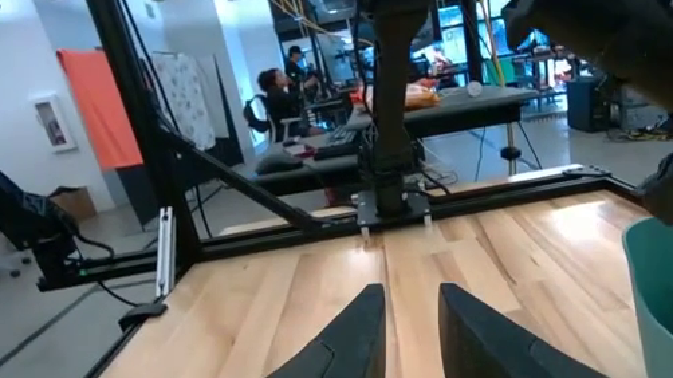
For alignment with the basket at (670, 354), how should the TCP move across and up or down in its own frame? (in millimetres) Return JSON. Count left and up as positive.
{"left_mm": -179, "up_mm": -120}
